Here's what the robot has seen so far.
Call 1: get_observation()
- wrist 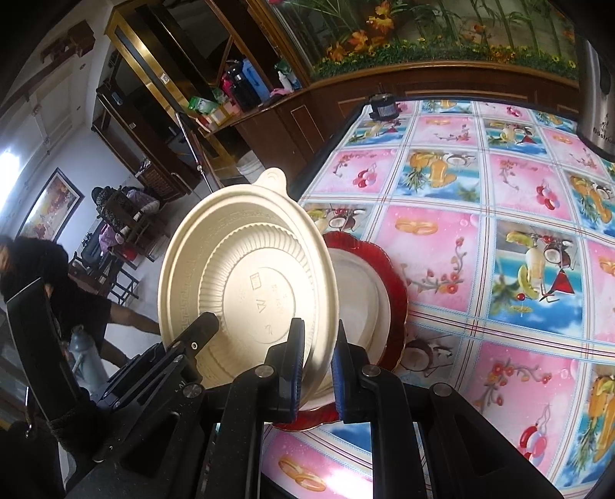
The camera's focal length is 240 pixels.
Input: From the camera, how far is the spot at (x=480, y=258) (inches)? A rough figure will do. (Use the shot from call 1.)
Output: 8 inches.
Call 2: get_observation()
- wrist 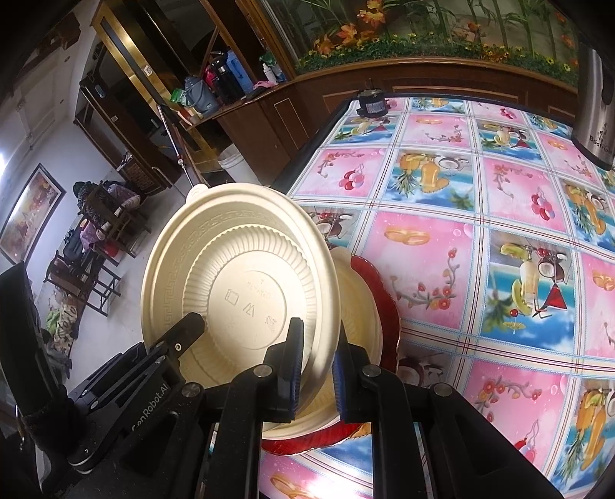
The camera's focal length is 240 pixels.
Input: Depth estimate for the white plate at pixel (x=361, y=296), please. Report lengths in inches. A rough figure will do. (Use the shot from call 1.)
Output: 7 inches.
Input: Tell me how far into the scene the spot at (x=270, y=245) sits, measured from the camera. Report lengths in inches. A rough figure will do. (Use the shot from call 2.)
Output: 6 inches.
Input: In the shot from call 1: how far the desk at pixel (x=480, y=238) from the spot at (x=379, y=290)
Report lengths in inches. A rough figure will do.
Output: 6 inches.
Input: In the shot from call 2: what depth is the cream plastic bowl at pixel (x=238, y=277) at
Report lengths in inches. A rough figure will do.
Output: 7 inches.
